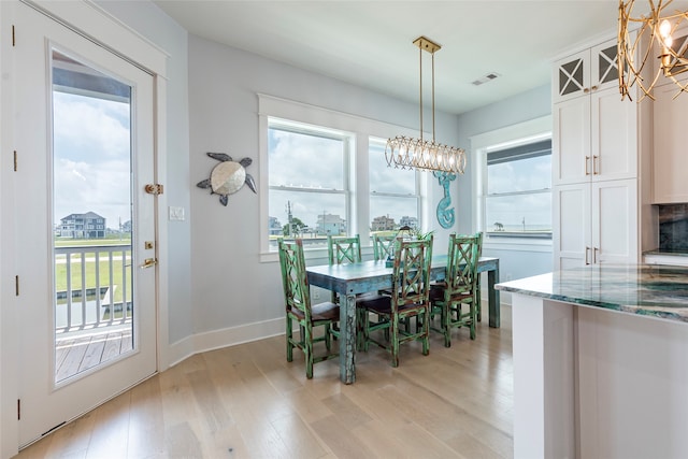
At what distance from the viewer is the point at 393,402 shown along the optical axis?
206 cm

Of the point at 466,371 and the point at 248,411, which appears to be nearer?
the point at 248,411

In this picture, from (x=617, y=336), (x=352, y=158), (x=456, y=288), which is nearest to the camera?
(x=617, y=336)

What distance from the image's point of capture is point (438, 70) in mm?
3633

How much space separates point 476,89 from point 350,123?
69.1 inches

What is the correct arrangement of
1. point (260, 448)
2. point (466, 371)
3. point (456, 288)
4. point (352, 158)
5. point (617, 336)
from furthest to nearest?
point (352, 158), point (456, 288), point (466, 371), point (260, 448), point (617, 336)

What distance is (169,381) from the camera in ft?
7.83

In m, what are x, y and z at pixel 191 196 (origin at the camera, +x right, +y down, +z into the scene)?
(-1.40, -0.31, 2.91)

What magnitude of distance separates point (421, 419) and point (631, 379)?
3.54ft

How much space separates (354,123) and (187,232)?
7.67 ft

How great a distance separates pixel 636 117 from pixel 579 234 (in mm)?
1124

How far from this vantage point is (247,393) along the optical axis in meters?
2.19

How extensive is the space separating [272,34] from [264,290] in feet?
8.14

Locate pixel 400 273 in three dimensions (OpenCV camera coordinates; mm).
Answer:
(470, 367, 2641)

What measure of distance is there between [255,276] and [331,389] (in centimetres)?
146

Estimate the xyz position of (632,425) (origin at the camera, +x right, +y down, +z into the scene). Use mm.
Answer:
(1088, 738, 1194)

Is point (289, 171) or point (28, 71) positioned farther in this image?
point (289, 171)

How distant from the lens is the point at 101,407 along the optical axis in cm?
204

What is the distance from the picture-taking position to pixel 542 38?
2.99m

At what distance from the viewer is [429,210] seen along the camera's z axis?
15.8 ft

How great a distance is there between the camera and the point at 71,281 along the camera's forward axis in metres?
1.96

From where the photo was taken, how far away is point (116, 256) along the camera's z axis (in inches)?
89.6

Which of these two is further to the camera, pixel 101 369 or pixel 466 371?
pixel 466 371
